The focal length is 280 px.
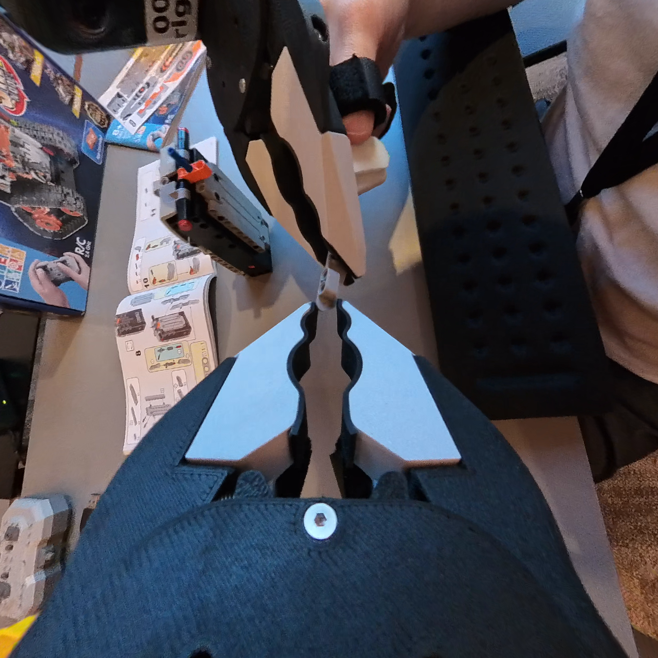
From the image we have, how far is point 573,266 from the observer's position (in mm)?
186

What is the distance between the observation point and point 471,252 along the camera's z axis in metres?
0.207

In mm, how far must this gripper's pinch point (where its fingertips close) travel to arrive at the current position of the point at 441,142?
187

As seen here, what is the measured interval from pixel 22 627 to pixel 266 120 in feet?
1.206

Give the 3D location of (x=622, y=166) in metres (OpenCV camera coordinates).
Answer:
(0.165, -0.091, 0.155)

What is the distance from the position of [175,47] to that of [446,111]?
42.3 cm

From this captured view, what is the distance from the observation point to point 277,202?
6.29 inches

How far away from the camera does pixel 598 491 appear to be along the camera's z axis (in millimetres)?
701

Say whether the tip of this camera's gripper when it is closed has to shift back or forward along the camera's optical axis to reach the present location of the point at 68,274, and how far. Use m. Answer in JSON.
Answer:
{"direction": "forward", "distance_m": 0.193}

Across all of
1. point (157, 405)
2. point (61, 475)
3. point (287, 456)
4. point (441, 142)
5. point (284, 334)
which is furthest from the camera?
point (61, 475)

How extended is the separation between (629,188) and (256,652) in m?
0.263

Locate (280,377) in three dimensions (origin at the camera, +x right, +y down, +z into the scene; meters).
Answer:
(-0.015, 0.015, 0.087)

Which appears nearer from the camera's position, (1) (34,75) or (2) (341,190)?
(2) (341,190)

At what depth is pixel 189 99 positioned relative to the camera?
0.370 metres

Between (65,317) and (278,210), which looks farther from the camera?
(65,317)

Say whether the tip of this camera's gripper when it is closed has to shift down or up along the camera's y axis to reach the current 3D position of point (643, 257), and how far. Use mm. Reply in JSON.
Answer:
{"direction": "up", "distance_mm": 30}

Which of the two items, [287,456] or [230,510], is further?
[287,456]

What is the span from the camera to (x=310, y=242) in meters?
0.148

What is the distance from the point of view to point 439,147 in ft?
0.753

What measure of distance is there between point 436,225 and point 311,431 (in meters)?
0.201

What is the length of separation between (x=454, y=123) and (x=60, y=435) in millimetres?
534

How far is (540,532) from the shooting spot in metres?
0.052

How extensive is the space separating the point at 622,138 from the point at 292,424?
0.220 metres

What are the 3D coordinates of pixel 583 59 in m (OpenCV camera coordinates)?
(0.148, -0.157, 0.161)

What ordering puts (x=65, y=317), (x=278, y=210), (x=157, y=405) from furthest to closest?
(x=65, y=317) → (x=157, y=405) → (x=278, y=210)

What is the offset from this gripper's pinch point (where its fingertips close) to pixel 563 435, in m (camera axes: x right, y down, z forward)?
(0.159, 0.086, 0.034)

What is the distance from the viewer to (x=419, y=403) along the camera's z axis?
78 mm
